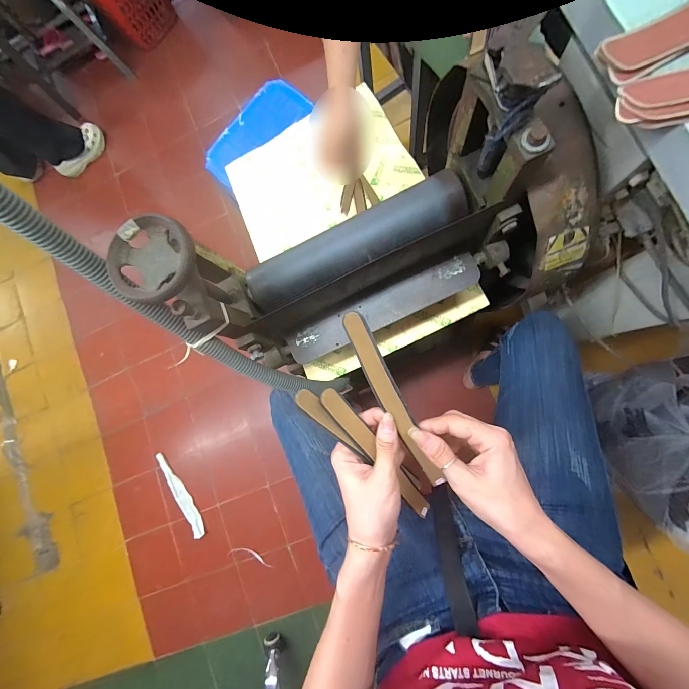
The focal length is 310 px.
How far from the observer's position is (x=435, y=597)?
34.6cm

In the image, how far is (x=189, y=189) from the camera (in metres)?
1.295

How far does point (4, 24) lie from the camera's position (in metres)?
1.206

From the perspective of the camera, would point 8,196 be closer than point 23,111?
Yes

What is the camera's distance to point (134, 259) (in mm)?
294

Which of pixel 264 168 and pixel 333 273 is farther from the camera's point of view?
pixel 264 168

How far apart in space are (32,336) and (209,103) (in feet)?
3.823

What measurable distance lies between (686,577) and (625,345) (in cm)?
66.4

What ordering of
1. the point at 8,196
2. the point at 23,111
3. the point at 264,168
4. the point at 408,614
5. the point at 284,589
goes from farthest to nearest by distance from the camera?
the point at 23,111, the point at 284,589, the point at 264,168, the point at 408,614, the point at 8,196

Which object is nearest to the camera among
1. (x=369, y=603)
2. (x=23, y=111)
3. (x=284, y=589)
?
(x=369, y=603)

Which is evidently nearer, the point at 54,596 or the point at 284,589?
the point at 284,589

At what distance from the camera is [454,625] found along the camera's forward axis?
0.320m

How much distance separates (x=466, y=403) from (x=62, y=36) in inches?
79.40

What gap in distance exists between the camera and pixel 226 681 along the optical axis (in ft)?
3.286

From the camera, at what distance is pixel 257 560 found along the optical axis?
1035 millimetres

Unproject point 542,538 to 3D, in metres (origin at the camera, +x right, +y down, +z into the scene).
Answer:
(0.154, 0.152, 0.243)

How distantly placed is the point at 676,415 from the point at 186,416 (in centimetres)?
140.6

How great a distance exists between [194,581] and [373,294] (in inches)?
48.73

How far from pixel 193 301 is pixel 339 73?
1.495ft

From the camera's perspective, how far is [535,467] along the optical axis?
1.368 ft

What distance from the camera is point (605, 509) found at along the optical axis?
1.286 feet

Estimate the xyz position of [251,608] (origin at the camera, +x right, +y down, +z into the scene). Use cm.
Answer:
(-30.9, 87.4, 102.8)

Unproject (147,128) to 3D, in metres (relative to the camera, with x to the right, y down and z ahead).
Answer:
(-0.788, -0.864, 1.243)
